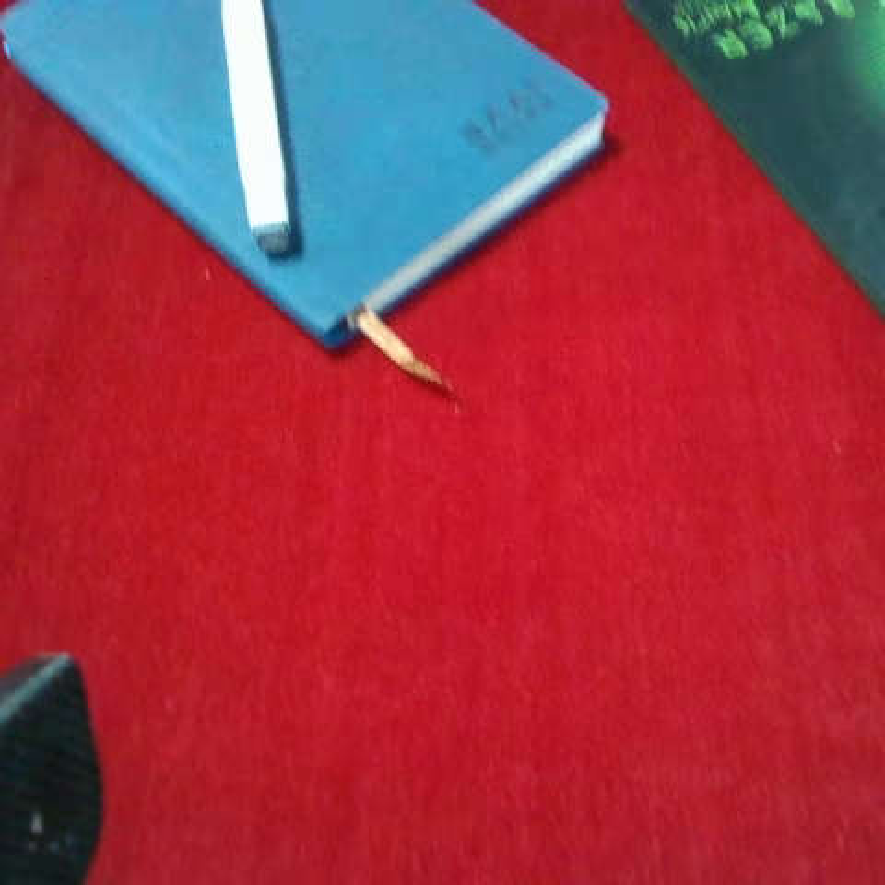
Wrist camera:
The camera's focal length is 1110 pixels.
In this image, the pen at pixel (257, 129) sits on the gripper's left.
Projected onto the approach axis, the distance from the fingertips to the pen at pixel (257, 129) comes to 33.8 centimeters.
